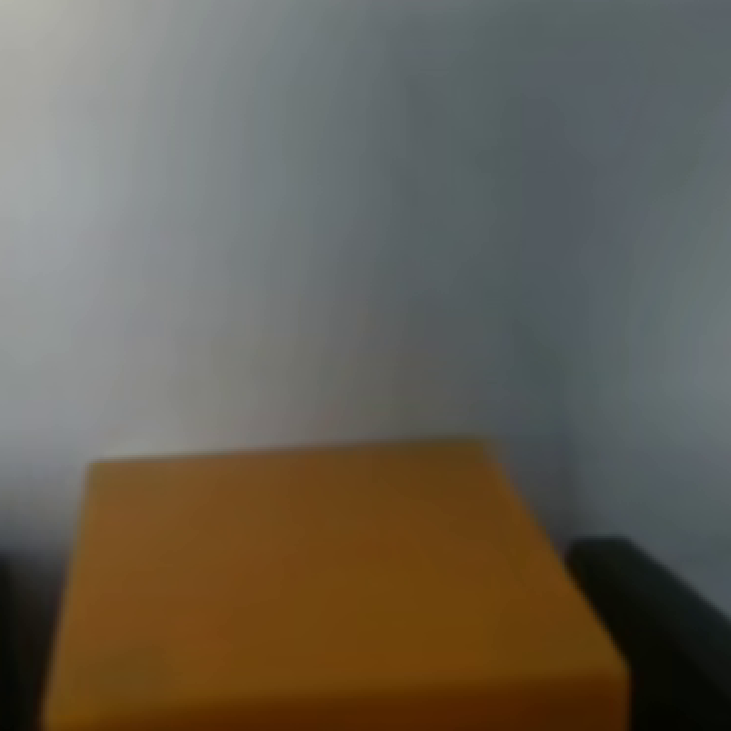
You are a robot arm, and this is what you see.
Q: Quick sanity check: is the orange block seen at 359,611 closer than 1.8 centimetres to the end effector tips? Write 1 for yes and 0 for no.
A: 0
